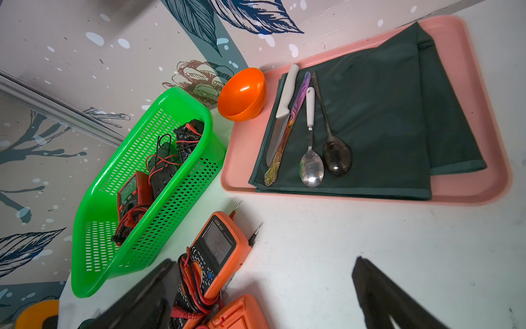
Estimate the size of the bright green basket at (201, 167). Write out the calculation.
True size ≈ 37.3 cm
Edge pixels: (72, 290), (206, 108)
Size in the image = √((206 − 72)² + (290 − 108)²) = 226 px
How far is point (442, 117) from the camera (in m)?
0.225
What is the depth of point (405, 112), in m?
0.243
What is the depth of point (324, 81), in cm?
33.9
